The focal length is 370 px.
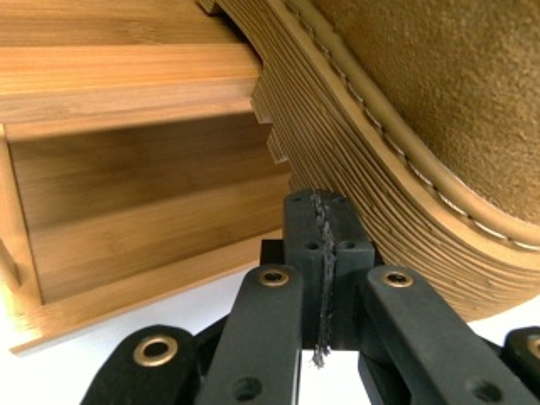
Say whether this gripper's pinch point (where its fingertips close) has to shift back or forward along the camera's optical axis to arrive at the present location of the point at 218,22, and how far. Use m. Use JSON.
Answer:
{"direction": "forward", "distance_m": 0.038}

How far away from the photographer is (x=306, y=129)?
132mm

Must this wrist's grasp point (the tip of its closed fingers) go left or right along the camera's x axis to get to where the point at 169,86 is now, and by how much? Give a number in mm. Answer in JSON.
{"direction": "left", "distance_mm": 45}

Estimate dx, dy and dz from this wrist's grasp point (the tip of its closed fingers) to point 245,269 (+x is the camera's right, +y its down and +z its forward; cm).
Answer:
(-3.4, 4.6, 18.5)

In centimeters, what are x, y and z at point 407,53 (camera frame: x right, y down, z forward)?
(4.0, -4.4, 10.5)

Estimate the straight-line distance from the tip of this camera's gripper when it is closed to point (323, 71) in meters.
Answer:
0.051

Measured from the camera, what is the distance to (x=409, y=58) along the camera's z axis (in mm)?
105

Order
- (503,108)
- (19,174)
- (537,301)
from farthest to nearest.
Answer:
(537,301) → (19,174) → (503,108)

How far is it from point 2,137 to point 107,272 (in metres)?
0.145

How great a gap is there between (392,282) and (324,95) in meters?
0.071

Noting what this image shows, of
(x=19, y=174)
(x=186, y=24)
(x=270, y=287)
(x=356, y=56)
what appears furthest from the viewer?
(x=19, y=174)

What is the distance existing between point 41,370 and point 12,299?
47mm

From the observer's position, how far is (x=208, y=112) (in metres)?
0.388

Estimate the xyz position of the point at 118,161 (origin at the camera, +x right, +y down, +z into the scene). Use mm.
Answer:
(-130, -36, 320)

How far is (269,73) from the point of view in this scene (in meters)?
0.134

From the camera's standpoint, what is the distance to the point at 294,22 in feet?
0.404

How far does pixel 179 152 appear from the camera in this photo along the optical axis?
0.345m

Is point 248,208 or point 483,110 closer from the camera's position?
point 483,110

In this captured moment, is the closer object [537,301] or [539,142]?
[539,142]

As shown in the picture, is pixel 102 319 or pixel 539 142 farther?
pixel 102 319

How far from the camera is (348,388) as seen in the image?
0.268 m

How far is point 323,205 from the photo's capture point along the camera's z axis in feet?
0.339

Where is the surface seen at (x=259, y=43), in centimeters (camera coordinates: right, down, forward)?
(-0.4, -5.8, 13.4)

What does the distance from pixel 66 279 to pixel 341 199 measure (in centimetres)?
21.9

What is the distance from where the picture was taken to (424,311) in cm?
6.4

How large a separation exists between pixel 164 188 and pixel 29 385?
0.163 metres

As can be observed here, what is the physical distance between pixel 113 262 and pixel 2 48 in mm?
189
